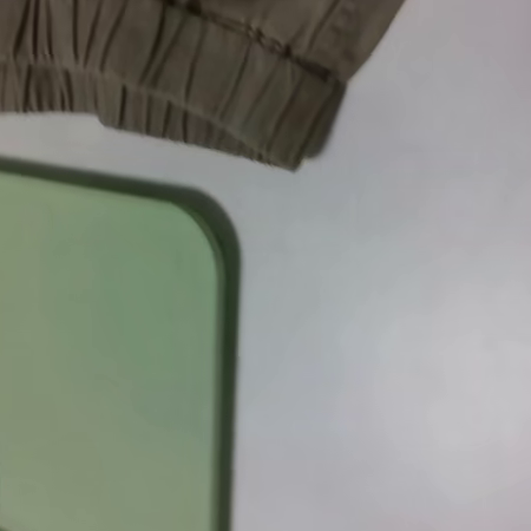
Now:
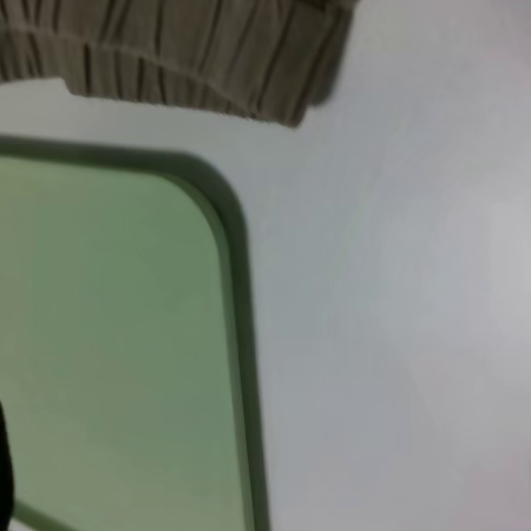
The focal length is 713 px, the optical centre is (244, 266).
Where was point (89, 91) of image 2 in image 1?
[121, 125]
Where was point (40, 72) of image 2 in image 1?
[71, 107]
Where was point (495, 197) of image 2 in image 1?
[448, 242]
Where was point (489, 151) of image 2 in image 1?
[446, 205]
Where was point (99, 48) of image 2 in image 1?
[137, 91]
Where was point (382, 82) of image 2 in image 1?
[367, 143]
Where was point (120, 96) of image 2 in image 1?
[148, 132]
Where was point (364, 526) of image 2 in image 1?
[311, 529]
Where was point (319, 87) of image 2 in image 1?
[315, 142]
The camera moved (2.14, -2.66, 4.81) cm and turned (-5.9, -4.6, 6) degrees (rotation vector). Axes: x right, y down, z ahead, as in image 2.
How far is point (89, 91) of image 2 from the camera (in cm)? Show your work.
In image 1: (121, 125)
Lens distortion: small
Corrected for the turn = (121, 125) rotated by (5.9, 4.6, -6) degrees = (159, 60)
Parallax in x = 159 − 89 = 70 px
Pixels from centre = 159 − 244 = -85 px
Depth = (focal length × move right − pixels from centre × move ahead) ÷ parallax = (713 × 2.14 − (-85) × 4.81) ÷ 70 = (1525.82 − (-408.85)) ÷ 70 = 1934.67 ÷ 70 = 27.6 cm
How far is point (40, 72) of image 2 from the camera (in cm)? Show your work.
In image 1: (71, 107)
Lens distortion: small
Corrected for the turn = (71, 107) rotated by (5.9, 4.6, -6) degrees = (107, 48)
Parallax in x = 107 − 40 = 67 px
Pixels from centre = 107 − 244 = -137 px
Depth = (focal length × move right − pixels from centre × move ahead) ÷ parallax = (713 × 2.14 − (-137) × 4.81) ÷ 67 = (1525.82 − (-658.97)) ÷ 67 = 2184.79 ÷ 67 = 32.6 cm
